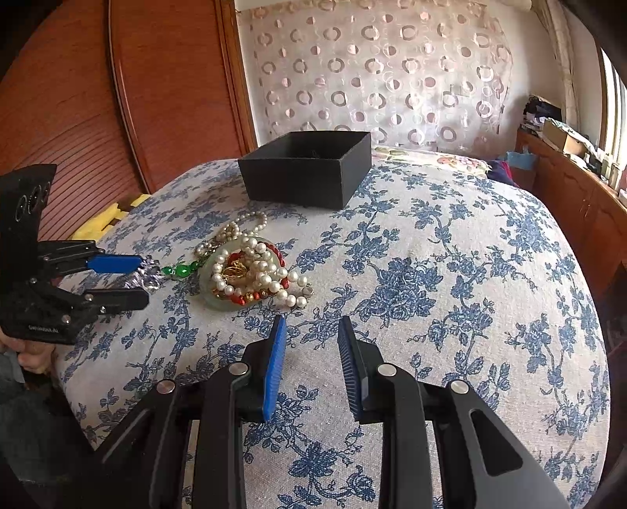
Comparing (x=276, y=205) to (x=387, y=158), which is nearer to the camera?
(x=276, y=205)

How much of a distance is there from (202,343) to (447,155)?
146.7 centimetres

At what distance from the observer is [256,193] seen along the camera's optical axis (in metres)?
0.28

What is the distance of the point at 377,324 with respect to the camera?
0.482 ft

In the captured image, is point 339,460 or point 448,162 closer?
point 339,460

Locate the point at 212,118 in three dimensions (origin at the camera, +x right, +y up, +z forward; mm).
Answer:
(-537, 781, 1045)

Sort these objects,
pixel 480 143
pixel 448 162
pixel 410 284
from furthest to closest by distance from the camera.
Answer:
1. pixel 480 143
2. pixel 448 162
3. pixel 410 284

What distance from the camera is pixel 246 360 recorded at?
0.267 ft

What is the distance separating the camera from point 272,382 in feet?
0.24

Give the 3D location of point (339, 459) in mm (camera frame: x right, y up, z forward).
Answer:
(13, -97, 90)

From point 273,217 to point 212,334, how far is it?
14.4cm

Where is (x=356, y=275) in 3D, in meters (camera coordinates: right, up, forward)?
(0.033, -0.008, 0.180)

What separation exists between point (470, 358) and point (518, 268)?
110 mm

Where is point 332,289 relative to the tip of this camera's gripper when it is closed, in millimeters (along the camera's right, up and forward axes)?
(13, 18, 44)

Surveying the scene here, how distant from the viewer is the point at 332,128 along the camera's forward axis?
1.95 m

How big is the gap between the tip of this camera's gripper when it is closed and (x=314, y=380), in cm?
3.0

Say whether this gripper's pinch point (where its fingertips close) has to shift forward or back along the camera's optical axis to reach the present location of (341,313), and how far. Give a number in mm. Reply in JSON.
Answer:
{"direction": "forward", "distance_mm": 27}

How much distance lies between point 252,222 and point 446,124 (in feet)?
6.85

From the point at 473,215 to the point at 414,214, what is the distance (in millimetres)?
73

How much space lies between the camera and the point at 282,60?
5.231ft

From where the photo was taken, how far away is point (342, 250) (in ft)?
0.67

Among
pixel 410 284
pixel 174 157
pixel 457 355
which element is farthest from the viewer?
pixel 174 157

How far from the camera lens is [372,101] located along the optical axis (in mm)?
1663

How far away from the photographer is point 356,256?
196 mm

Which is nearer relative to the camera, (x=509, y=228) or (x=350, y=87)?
(x=509, y=228)

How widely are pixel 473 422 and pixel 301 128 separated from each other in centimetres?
241.0

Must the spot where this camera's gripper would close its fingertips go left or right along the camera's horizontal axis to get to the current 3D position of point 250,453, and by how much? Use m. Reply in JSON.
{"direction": "left", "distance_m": 0.034}
